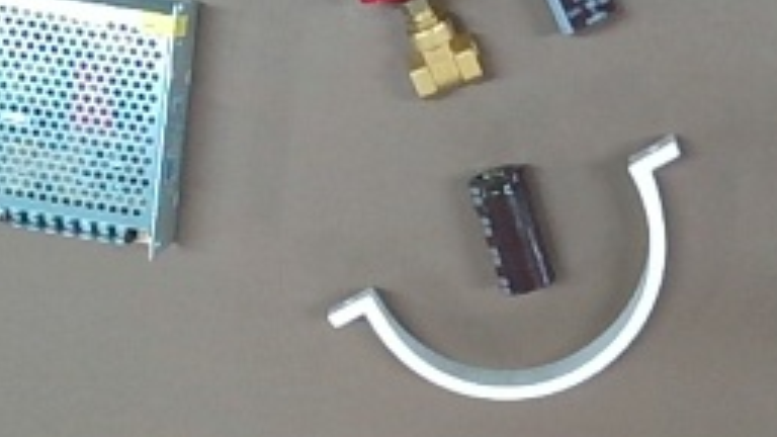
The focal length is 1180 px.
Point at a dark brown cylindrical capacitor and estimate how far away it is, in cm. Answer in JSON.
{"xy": [499, 192], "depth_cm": 59.1}
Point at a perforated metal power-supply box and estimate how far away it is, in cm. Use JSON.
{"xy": [80, 68], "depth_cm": 57.6}
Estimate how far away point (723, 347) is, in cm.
62.4
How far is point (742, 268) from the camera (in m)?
0.615
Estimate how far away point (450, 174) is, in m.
0.613
